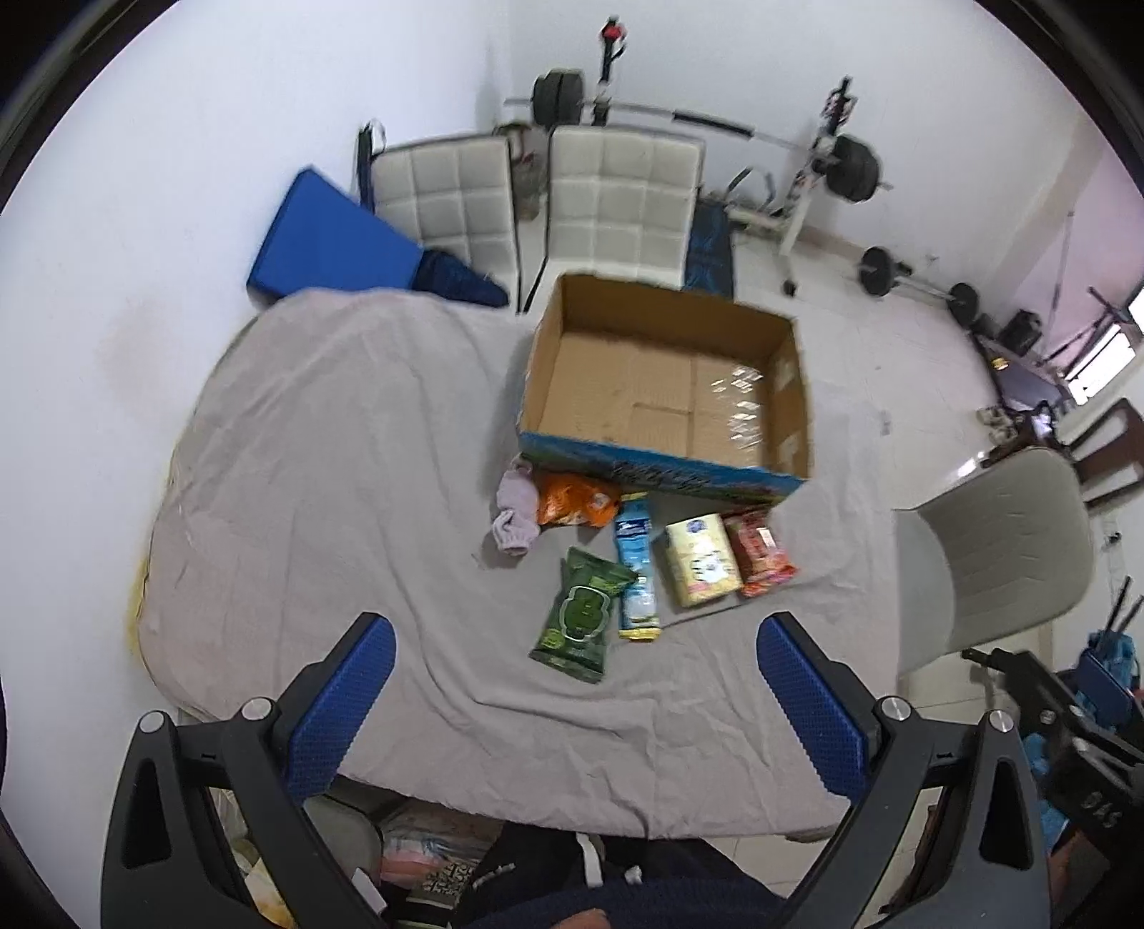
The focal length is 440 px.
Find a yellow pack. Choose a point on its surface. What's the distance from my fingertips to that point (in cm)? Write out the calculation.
Where the fingertips would meet: pixel (577, 598), depth ≈ 13.1 cm
Yellow pack: pixel (701, 562), depth ≈ 44.1 cm
Forward = object depth - fingertip depth = 44.1 - 13.1 = 31.0 cm
Right of the fingertips ≈ 12.9 cm
Down from the fingertips ≈ 4.6 cm
Straight-line distance = √(forward² + right² + down²) = √(31.0² + 12.9² + 4.6²) = 33.9 cm
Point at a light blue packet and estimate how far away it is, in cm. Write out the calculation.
Pixel: (635, 564)
Edges: (627, 498), (641, 639)
Apparent size = √((641 - 627)² + (639 - 498)²) = 142 px
Physical size ≈ 15.4 cm
Distance from the camera = focal length · physical size / apparent size = 440 · 15.4 / 142 = 47.7 cm
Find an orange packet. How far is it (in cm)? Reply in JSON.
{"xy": [572, 498], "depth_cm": 47.7}
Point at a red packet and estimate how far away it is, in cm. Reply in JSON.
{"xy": [757, 554], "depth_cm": 45.6}
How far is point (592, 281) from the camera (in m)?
0.499
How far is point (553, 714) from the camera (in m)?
0.391
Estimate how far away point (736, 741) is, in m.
0.382
